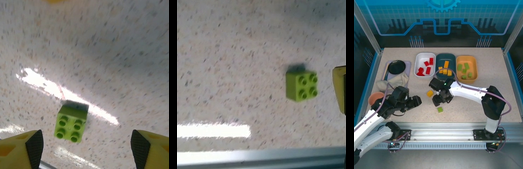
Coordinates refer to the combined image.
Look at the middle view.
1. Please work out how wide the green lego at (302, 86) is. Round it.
Best guess: 4 centimetres.
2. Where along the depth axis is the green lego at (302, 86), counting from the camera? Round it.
28 centimetres from the camera.
